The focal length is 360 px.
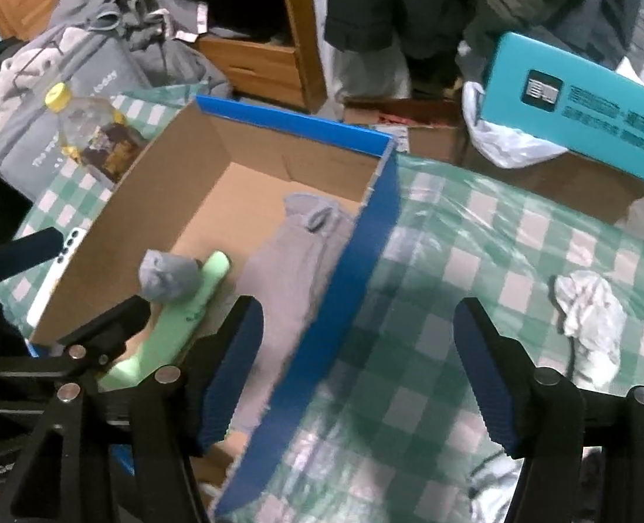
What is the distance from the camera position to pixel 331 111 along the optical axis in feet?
2.97

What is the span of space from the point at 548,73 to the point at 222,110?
0.40m

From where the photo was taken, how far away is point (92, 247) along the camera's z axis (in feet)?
0.95

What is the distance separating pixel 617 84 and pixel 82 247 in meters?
0.63

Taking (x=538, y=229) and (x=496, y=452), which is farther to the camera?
(x=538, y=229)

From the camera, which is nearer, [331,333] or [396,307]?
[331,333]

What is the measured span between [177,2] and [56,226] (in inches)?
28.85

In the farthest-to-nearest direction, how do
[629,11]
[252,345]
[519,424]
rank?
[629,11], [252,345], [519,424]

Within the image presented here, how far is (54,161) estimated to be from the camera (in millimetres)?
496

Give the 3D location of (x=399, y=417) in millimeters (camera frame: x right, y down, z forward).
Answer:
(61, 133, 279)

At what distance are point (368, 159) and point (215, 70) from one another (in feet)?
2.67

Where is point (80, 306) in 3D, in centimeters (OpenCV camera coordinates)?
(-23.5, 5.1, 29.4)

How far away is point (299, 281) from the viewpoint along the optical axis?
28.8cm

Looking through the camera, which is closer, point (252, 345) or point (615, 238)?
point (252, 345)

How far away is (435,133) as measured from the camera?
2.103ft

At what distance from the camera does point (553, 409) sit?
0.208ft

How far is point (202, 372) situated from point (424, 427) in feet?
0.82

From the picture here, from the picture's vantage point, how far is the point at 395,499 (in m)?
0.25

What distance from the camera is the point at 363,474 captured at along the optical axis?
0.862ft

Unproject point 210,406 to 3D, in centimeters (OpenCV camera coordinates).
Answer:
(-2.7, 3.5, 7.9)

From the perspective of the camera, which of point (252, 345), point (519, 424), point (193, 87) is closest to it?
point (519, 424)

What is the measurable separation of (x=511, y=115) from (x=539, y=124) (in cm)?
4.2

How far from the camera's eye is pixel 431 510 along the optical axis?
243 millimetres
